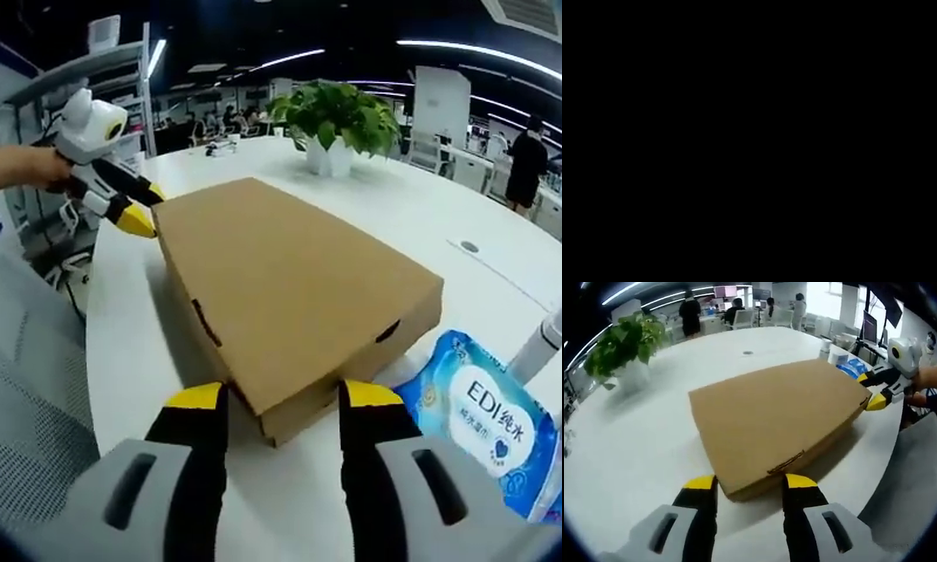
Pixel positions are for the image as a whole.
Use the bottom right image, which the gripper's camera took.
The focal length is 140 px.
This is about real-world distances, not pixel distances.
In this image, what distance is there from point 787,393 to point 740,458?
103 mm

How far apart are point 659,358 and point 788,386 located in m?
0.81

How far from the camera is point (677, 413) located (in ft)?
0.93

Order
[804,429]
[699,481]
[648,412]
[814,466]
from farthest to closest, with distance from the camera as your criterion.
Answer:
1. [648,412]
2. [814,466]
3. [804,429]
4. [699,481]

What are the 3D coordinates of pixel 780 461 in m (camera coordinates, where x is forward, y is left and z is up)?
(0.109, -0.025, -0.034)

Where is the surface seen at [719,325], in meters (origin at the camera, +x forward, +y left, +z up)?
(2.386, 0.700, 2.112)

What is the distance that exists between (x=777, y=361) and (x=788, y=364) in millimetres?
251

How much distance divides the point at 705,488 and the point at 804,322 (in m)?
5.08

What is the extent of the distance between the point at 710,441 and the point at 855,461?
0.25m

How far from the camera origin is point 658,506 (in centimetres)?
14.7

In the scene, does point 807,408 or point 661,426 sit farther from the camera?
point 661,426

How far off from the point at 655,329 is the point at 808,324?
486.9 centimetres

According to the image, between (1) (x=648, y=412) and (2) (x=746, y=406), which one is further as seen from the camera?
(1) (x=648, y=412)

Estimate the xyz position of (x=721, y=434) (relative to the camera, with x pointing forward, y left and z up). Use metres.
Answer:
(0.127, 0.028, -0.012)

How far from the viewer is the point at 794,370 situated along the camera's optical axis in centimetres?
20.9

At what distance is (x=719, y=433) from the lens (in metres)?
0.13

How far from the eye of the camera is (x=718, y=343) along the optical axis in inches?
25.51

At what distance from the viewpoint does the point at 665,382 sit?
39.0 centimetres

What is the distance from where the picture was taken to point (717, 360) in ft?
1.55

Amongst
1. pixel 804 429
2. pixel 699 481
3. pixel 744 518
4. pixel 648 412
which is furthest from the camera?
pixel 648 412

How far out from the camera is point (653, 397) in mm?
336

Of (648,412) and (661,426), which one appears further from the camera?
(648,412)

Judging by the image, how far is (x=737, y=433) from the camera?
0.422ft
